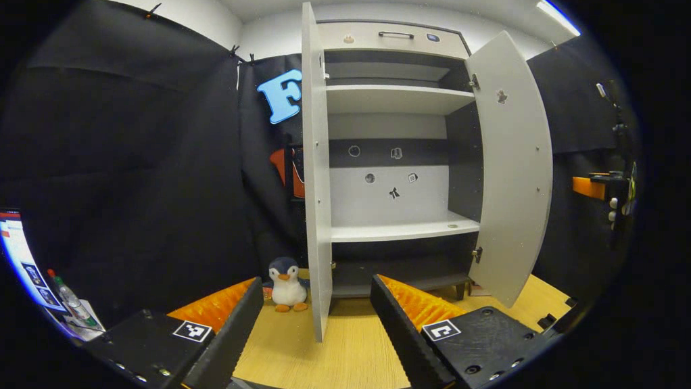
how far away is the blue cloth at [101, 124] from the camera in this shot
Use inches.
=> Blue cloth not found.
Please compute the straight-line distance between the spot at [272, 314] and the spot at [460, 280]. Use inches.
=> 26.0
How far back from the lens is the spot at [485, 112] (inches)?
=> 19.5
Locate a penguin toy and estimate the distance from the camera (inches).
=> [288, 285], 28.3 in
